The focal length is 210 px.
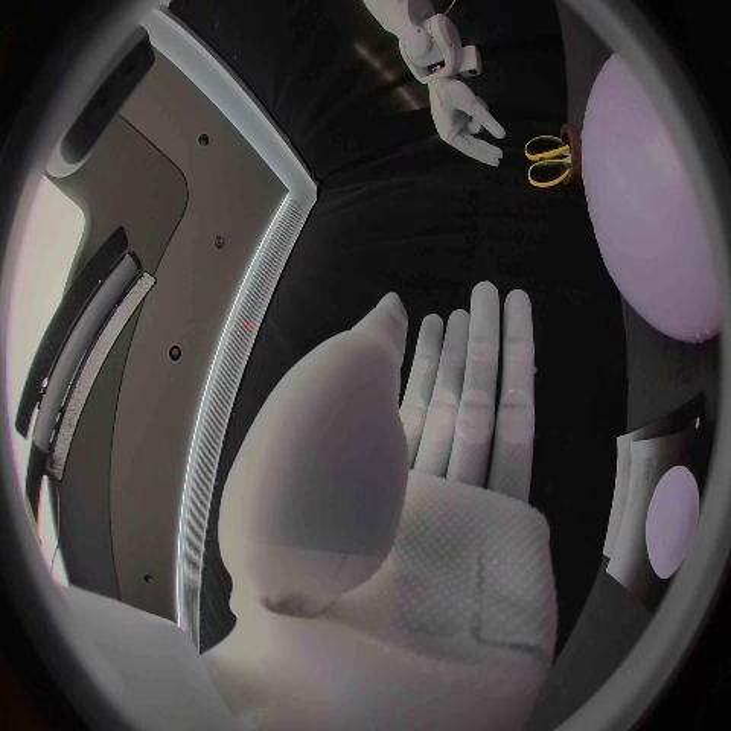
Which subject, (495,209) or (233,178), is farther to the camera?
(233,178)

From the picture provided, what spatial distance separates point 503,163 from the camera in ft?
2.140

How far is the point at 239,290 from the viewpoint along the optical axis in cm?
116.9

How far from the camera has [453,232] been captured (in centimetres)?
72.4

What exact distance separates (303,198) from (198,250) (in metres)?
0.838

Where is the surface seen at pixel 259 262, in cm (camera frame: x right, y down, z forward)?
(-72.3, -55.5, 121.3)

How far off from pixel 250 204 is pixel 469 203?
1.289 metres

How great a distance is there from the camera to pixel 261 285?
1.259 m

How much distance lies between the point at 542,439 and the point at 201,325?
5.363 feet

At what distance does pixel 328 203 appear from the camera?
4.360 feet

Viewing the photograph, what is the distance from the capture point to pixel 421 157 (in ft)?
3.051

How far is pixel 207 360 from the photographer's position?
108.3 centimetres

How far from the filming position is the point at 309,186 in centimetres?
135.7

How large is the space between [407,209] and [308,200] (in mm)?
927

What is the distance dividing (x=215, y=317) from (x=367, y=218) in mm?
1045

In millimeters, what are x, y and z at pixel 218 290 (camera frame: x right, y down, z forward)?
(-929, -378, 1061)

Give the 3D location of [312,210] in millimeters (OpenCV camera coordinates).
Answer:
(-427, -978, 1422)

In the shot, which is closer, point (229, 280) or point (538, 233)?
point (538, 233)

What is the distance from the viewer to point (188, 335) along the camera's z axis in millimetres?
957

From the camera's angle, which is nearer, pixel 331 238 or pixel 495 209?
pixel 495 209

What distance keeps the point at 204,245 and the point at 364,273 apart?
3.215 feet
